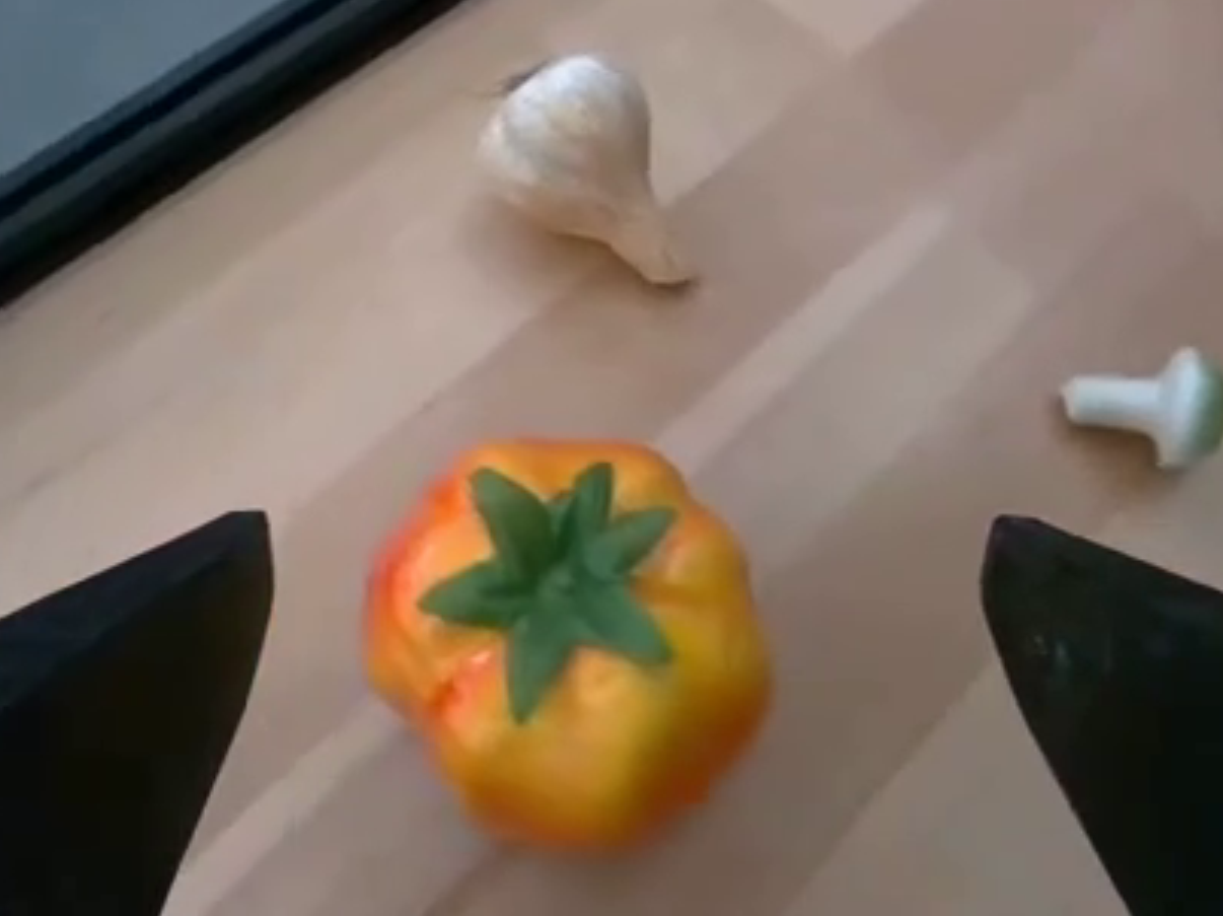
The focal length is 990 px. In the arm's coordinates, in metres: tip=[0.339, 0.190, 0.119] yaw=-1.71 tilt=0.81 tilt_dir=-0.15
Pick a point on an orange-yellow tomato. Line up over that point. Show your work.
Orange-yellow tomato: pixel (567, 634)
Spot straight below the gripper: (603, 670)
Gap right in the picture: about -0.006 m
Gap up in the picture: about 0.006 m
Picture right, in the arm's axes = (cos(yaw), sin(yaw)) = (cos(-1.71), sin(-1.71)) = (-0.139, -0.990)
Picture up, in the arm's axes = (-sin(yaw), cos(yaw)) = (0.990, -0.139)
Move = gap right * picture right + gap up * picture up = -0.006 * (-0.139, -0.990) + 0.006 * (0.990, -0.139) = (0.007, 0.005) m
New position = tip + move = (0.339, 0.190) + (0.007, 0.005) = (0.346, 0.195) m
Length of the move = sqrt(0.007^2 + 0.005^2) = 0.009 m
Already lined up (within 0.02 m)? 0.009 < 0.02, so yes
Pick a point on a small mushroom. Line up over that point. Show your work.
Small mushroom: pixel (1154, 400)
Spot straight below the gripper: (603, 670)
Gap right in the picture: about 0.140 m
Gap up in the picture: about 0.074 m
Picture right, in the arm's axes = (cos(yaw), sin(yaw)) = (cos(-1.71), sin(-1.71)) = (-0.139, -0.990)
Picture up, in the arm's axes = (-sin(yaw), cos(yaw)) = (0.990, -0.139)
Move = gap right * picture right + gap up * picture up = 0.140 * (-0.139, -0.990) + 0.074 * (0.990, -0.139) = (0.054, -0.149) m
New position = tip + move = (0.339, 0.190) + (0.054, -0.149) = (0.393, 0.041) m
Length of the move = sqrt(0.054^2 + (-0.149)^2) = 0.158 m
Already lined up (within 0.02 m)? 0.158 >= 0.02, so no
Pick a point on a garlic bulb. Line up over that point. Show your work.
Garlic bulb: pixel (585, 144)
Spot straight below the gripper: (603, 670)
Gap right in the picture: about 0.000 m
Gap up in the picture: about 0.129 m
Picture right, in the arm's axes = (cos(yaw), sin(yaw)) = (cos(-1.71), sin(-1.71)) = (-0.139, -0.990)
Picture up, in the arm's axes = (-sin(yaw), cos(yaw)) = (0.990, -0.139)
Move = gap right * picture right + gap up * picture up = 0.000 * (-0.139, -0.990) + 0.129 * (0.990, -0.139) = (0.128, -0.018) m
New position = tip + move = (0.339, 0.190) + (0.128, -0.018) = (0.467, 0.172) m
Length of the move = sqrt(0.128^2 + (-0.018)^2) = 0.129 m
Already lined up (within 0.02 m)? 0.129 >= 0.02, so no
